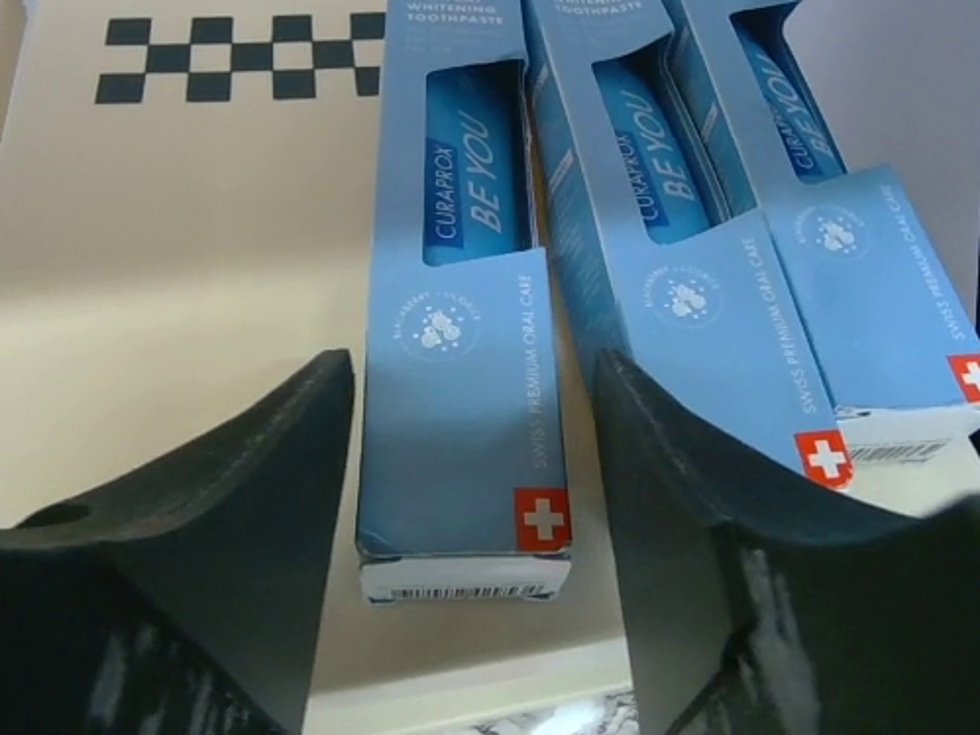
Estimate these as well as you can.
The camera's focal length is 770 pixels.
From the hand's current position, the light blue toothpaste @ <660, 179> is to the right.
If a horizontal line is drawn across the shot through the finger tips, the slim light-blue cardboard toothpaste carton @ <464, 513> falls below it.
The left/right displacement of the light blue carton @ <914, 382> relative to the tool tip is 8.6 cm right.
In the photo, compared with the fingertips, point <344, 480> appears lower.
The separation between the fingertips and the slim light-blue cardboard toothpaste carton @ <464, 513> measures 3.1 cm.
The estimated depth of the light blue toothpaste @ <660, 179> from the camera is 17.7 cm.
